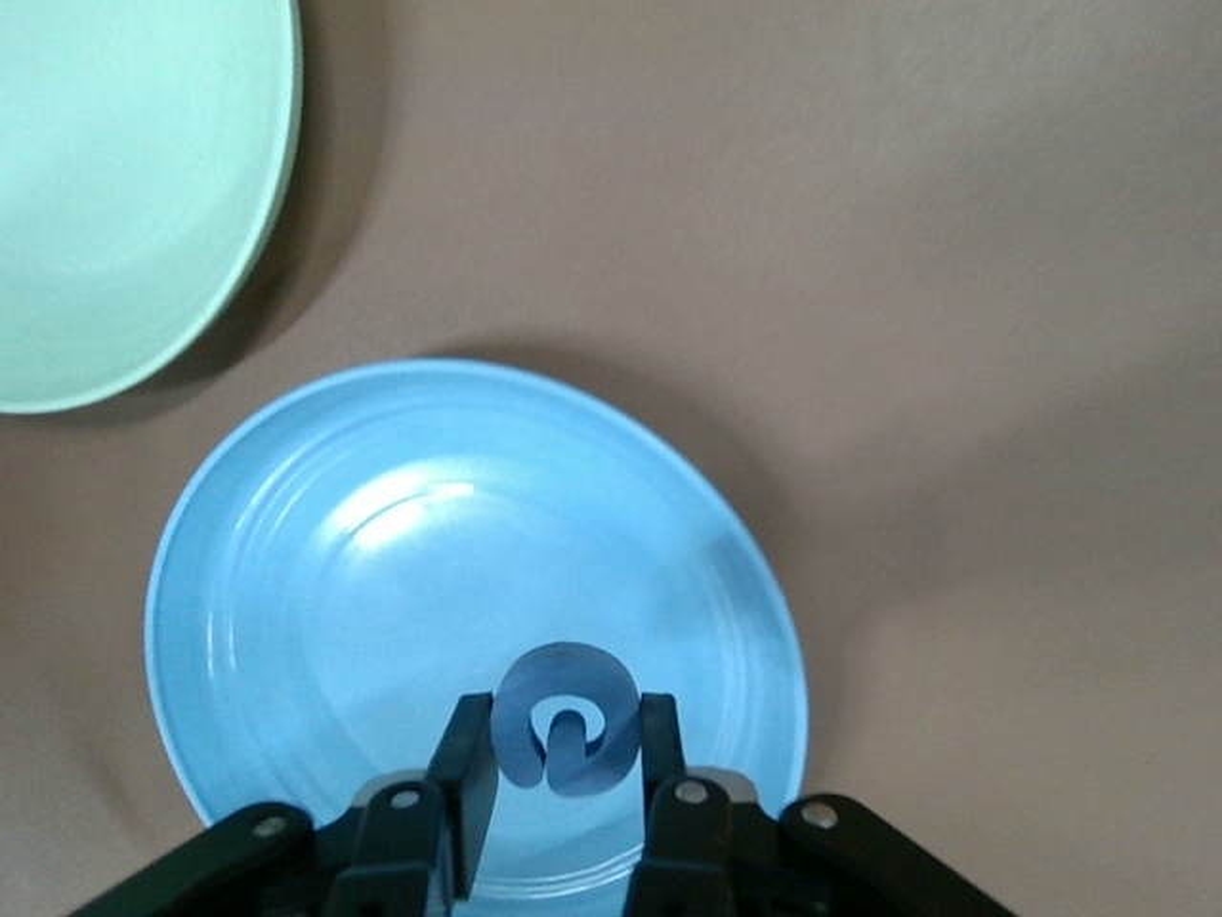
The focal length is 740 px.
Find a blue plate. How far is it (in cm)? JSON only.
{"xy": [413, 524], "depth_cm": 23.2}
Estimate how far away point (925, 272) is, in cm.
19.9
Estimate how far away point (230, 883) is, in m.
0.096
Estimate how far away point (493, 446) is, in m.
0.219
